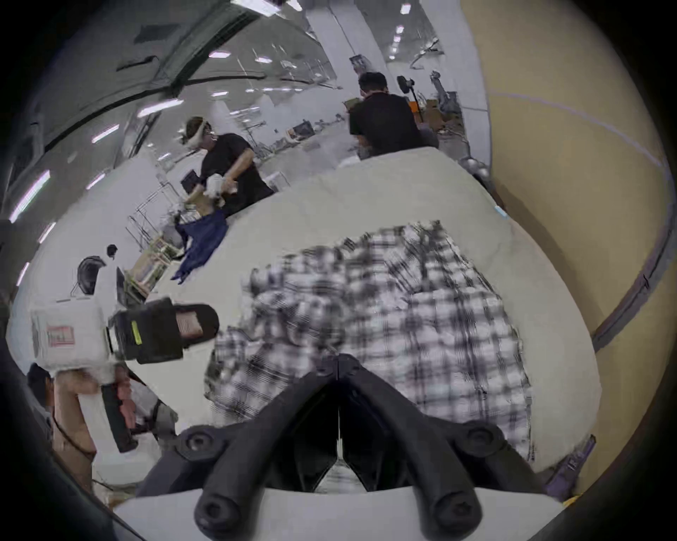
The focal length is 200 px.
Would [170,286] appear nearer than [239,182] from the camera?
Yes

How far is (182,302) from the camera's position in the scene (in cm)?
67.0

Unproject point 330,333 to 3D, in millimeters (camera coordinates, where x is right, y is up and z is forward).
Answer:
(-13, -97, 300)

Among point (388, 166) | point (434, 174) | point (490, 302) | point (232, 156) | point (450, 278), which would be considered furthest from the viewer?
point (232, 156)

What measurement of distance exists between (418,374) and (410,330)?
2.66 inches

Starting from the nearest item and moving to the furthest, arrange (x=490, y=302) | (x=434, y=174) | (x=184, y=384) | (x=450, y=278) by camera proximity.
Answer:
(x=490, y=302) → (x=450, y=278) → (x=184, y=384) → (x=434, y=174)

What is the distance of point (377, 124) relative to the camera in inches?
41.93

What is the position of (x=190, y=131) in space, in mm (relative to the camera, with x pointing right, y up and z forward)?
(-1017, 955, 899)

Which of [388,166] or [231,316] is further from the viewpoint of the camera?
[388,166]

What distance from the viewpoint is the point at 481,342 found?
0.689ft

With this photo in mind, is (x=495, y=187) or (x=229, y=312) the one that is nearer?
(x=229, y=312)

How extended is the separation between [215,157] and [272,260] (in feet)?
3.814

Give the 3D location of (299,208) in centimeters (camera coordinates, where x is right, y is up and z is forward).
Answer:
(-15.9, 25.5, 78.4)

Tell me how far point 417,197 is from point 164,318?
2.028 feet

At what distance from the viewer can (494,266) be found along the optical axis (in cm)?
29.1

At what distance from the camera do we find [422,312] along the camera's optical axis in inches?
11.12

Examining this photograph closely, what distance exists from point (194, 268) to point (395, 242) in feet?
3.221

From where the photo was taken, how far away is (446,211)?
448mm

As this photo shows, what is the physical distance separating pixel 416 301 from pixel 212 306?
1.916 ft

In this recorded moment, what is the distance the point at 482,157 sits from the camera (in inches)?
50.77

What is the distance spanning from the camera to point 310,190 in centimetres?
88.6

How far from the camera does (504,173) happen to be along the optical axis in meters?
0.705

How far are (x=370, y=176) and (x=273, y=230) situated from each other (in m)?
0.445
